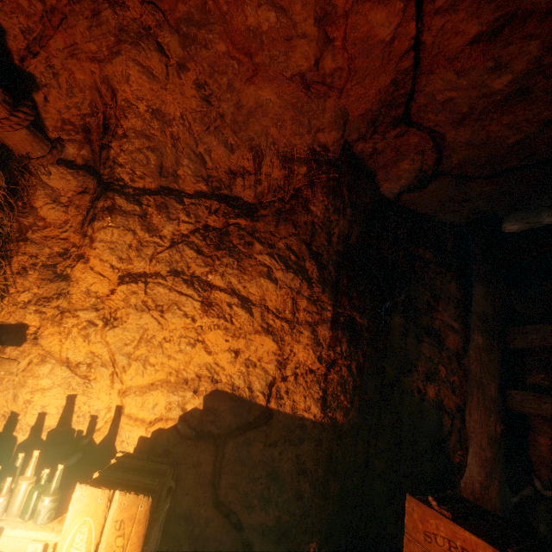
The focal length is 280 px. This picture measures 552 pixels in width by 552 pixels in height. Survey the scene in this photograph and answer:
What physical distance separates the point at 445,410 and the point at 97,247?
445 cm

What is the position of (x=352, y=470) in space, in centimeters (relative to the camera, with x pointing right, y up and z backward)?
(84, -214, -304)

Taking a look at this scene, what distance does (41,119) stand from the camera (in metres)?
2.66

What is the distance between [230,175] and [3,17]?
2.11 m

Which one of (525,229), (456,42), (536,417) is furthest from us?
(525,229)

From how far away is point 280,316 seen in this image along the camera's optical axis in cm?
315

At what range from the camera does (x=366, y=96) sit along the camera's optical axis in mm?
2379

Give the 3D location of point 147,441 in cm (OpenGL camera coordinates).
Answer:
(-138, -176, -295)

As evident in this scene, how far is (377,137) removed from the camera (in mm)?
2842

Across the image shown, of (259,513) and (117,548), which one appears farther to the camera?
(259,513)

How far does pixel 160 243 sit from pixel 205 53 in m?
1.85

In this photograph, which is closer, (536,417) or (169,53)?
(169,53)

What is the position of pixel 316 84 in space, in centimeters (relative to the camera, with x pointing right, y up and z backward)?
(35, 161, -233)

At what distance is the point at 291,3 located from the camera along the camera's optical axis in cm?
179

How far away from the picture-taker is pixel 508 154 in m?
2.65

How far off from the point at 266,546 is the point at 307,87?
4.08m

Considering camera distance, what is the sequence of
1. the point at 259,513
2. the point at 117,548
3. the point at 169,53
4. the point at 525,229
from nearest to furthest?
the point at 117,548 < the point at 169,53 < the point at 259,513 < the point at 525,229

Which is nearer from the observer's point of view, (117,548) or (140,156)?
(117,548)

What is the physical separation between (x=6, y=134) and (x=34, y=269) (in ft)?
4.19

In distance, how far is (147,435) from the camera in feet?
9.71

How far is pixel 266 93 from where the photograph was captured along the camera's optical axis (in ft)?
8.48

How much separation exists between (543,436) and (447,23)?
3956 mm

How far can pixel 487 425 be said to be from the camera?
3100mm
